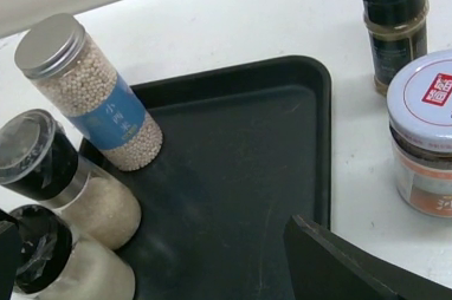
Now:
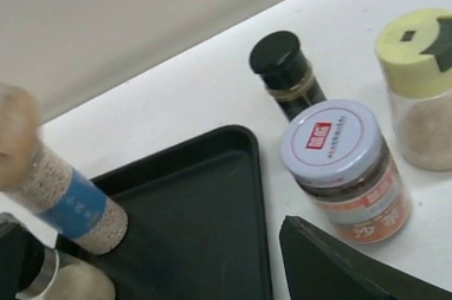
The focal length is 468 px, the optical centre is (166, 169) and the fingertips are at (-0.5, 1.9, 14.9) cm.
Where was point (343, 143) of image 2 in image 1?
out of view
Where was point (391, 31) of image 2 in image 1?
out of view
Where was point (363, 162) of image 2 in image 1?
out of view
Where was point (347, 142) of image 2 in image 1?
out of view
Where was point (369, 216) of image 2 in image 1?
out of view
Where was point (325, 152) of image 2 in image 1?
[448, 111]
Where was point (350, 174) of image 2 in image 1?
out of view
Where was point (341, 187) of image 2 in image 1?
out of view
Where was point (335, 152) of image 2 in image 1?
out of view
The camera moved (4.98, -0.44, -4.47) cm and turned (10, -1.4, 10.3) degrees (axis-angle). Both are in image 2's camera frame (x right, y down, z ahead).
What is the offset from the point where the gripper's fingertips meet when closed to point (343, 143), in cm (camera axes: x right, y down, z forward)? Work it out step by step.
In image 1: out of view, so can't triangulate
Depth by eye ~ 28.0 cm
Right of the camera = (x - centre x) * depth / focal length = (343 - 166) * 28.0 / 468 = 10.6 cm
Down from the camera = (y - centre y) * depth / focal length = (143 - 169) * 28.0 / 468 = -1.6 cm
Offset = (right, down, depth) - fingertips = (10.6, -1.6, 28.0) - (-0.5, 1.9, 14.9) = (11.1, -3.5, 13.1) cm
Would closing now pinch that exact spot? no
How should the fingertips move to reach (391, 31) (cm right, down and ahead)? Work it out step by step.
In image 1: out of view, so can't triangulate
Depth by eye ~ 29.2 cm
Right of the camera ~ 14.2 cm
Down from the camera ~ -8.8 cm
Offset = (right, down, depth) - fingertips = (14.2, -8.8, 29.2) - (-0.5, 1.9, 14.9) = (14.7, -10.7, 14.3) cm
Would closing now pinch that exact spot? no
